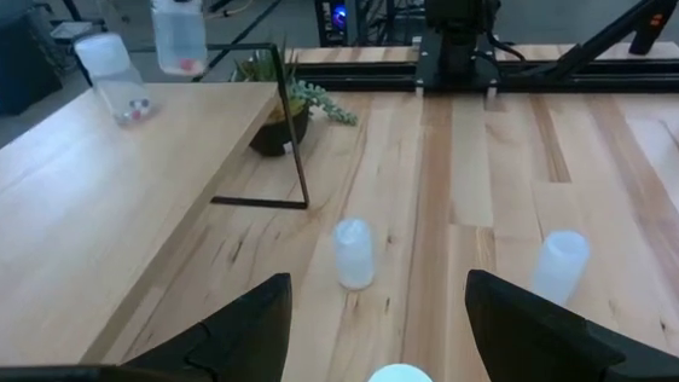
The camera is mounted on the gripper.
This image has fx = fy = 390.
**Question:** Does the chunky white bottle seen at x=353, y=239 need to move down or up in the image so that it reaches the translucent bottle seen at x=100, y=48?
**Answer:** up

**Question:** Relative position in the image: is the translucent bottle seen at x=100, y=48 right or left of the chunky white bottle seen at x=353, y=239?
**Answer:** left

**Question:** Is the width of the translucent bottle seen at x=100, y=48 small enough for fingers that open to 2 cm?
**Answer:** no

